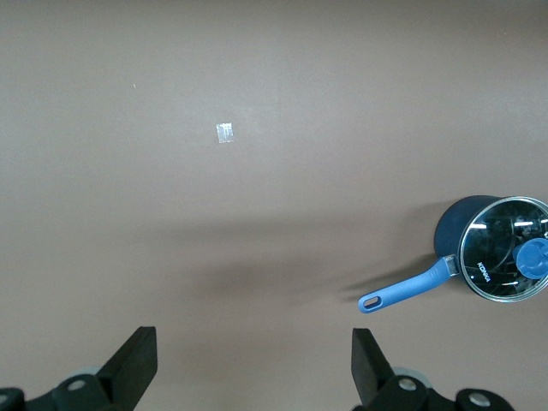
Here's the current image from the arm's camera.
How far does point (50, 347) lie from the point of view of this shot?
about 575 millimetres
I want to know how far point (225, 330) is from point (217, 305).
about 51 millimetres
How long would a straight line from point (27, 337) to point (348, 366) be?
about 571 millimetres
